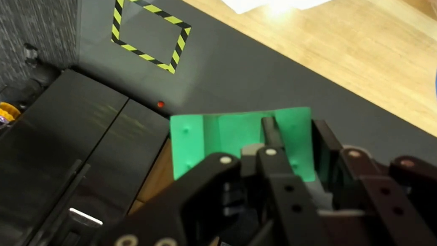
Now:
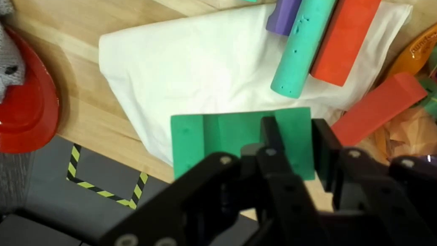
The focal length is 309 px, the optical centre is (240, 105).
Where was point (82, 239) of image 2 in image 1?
[129, 96]
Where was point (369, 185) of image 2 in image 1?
on the gripper
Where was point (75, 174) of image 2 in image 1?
[118, 37]
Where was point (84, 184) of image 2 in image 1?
[127, 46]
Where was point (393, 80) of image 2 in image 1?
out of view
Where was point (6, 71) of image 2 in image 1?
out of view
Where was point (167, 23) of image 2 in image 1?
out of view
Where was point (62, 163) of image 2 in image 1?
[105, 24]
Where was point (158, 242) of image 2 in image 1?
on the gripper
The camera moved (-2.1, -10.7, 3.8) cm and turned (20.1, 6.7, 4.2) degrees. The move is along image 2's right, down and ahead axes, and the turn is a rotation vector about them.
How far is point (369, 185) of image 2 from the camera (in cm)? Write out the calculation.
Same point in image 1: it moves with the camera, so can't triangulate
Estimated depth ≈ 9.8 cm
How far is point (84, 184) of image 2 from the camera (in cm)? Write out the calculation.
Same point in image 1: (127, 46)
Lens distortion: small
Without the rotation = (127, 46) rotated by (-20.1, -6.7, -4.2) degrees = (84, 166)
Disparity in y = 166 - 184 = -18 px
Pixels from centre = 166 - 105 = 61 px
Depth = (focal length * move down - pixels from centre * move ahead) / disparity = (309 * (-10.7) - 61 * 3.8) / (-18) = (-3306.3 - 231.8) / (-18) = -3538.1 / (-18) = 196.6 cm
